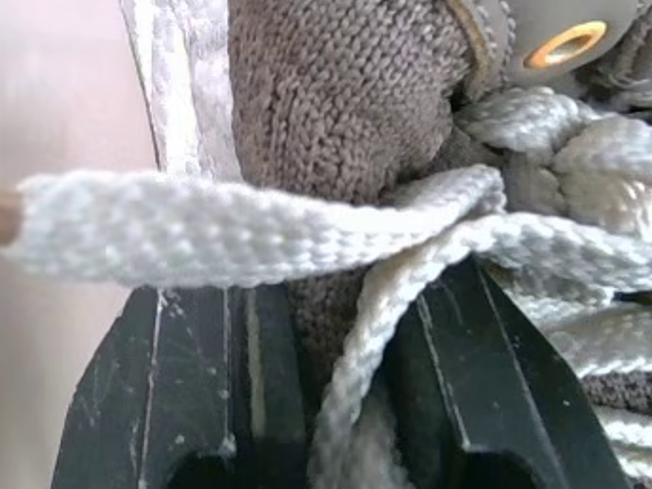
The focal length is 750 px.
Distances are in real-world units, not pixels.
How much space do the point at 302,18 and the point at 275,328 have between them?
1.10 inches

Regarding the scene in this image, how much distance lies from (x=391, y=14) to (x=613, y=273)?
0.032 metres

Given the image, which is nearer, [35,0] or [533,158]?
[533,158]

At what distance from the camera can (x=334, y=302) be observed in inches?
2.72

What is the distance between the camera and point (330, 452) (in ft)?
0.220

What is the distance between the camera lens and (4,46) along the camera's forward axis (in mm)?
187

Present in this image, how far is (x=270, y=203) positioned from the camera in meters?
0.062

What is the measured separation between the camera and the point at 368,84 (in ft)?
0.221

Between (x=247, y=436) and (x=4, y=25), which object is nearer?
(x=247, y=436)

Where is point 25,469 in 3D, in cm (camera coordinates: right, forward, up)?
(-6.5, 16.1, -4.9)

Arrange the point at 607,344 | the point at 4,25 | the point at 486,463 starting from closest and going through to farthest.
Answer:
the point at 486,463 → the point at 607,344 → the point at 4,25

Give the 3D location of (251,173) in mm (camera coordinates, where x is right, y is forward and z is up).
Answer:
(-7, 75, 7)

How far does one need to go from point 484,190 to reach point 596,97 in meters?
0.022

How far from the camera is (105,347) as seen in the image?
0.215ft

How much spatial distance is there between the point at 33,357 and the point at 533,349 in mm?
135

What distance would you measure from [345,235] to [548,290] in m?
0.027

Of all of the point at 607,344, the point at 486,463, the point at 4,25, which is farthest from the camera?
the point at 4,25

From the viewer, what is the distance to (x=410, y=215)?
66 millimetres

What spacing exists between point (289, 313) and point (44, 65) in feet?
0.508

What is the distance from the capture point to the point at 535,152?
0.078 meters

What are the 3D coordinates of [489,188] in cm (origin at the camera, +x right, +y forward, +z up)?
(1.5, 7.3, 0.6)

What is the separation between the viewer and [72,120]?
19.4 centimetres
